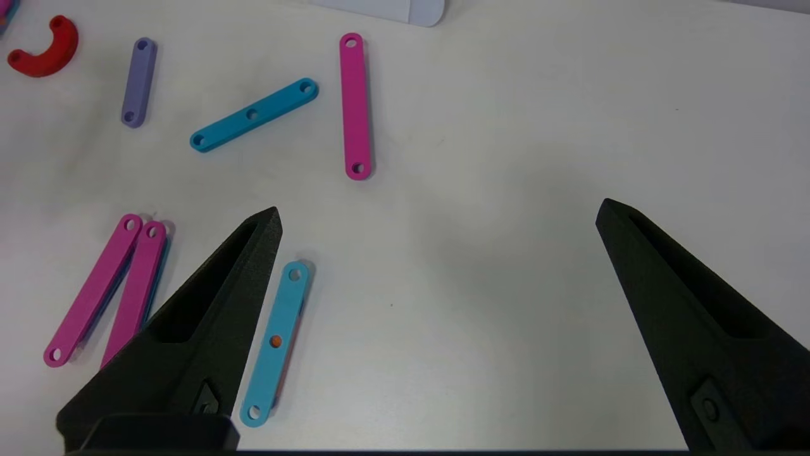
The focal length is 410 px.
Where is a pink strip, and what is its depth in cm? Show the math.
Location: (80, 317)
Edges: (51, 366), (138, 216)
Size in pixels = √((138 - 51)² + (366 - 216)²) = 173 px
Actual size ≈ 13.0 cm
Distance from the camera = focal length × actual size / size in pixels = 410 × 13.0 / 173 = 30.8 cm
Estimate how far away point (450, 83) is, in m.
0.341
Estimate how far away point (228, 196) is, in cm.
34.1
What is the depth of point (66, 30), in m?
0.388
